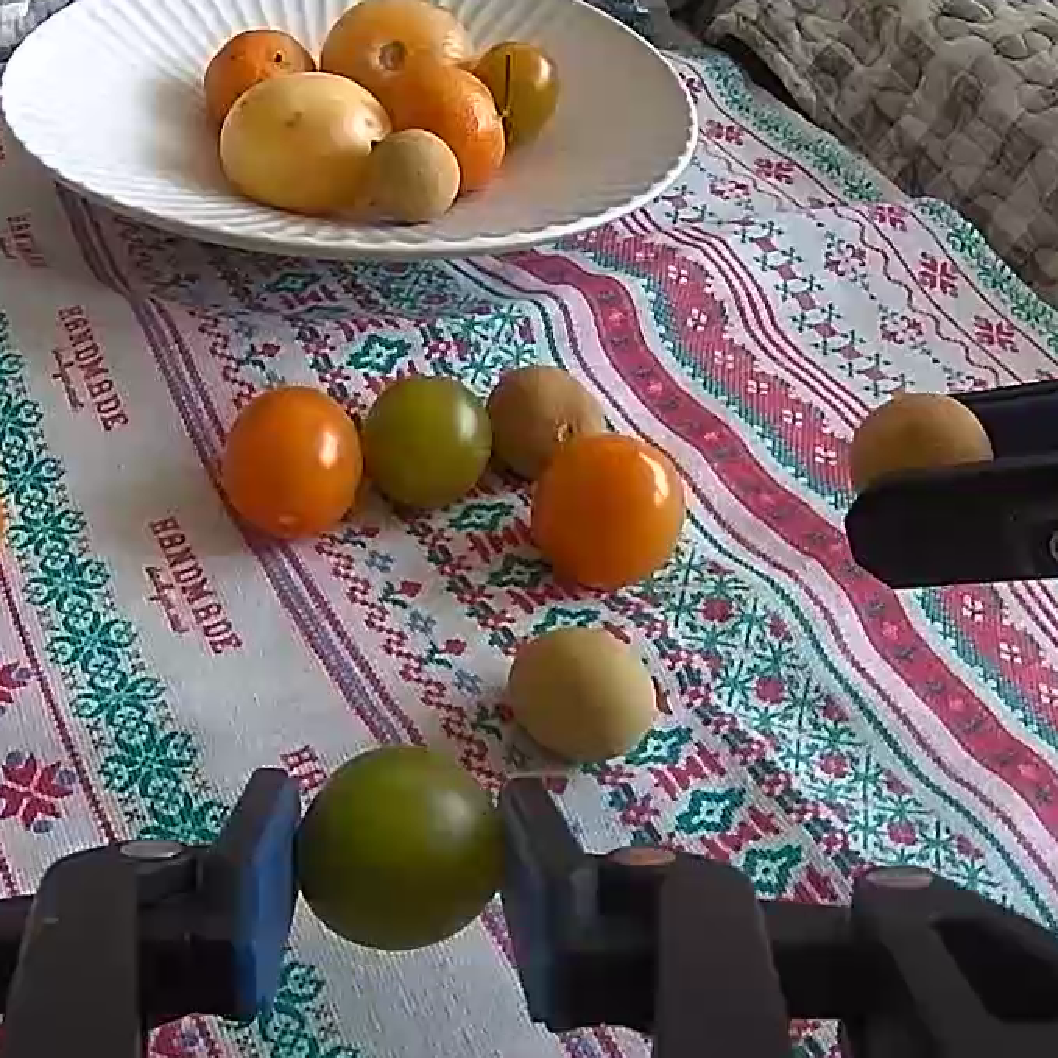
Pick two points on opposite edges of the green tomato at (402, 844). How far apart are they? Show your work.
Actual size ≈ 2.6 cm
Edge pixels: (402, 747), (402, 951)
Size in the image = 951 − 747 = 204 px
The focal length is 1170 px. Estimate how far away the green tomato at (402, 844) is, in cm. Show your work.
Distance from the camera = focal length × actual size ÷ size in the image = 1170 × 2.6 ÷ 204 = 14.9 cm
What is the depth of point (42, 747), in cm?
21.6
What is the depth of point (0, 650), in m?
0.233
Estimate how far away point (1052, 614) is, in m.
0.263
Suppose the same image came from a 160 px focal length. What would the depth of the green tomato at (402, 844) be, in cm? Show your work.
Distance from the camera = focal length × actual size ÷ size in the image = 160 × 2.6 ÷ 204 = 2.0 cm
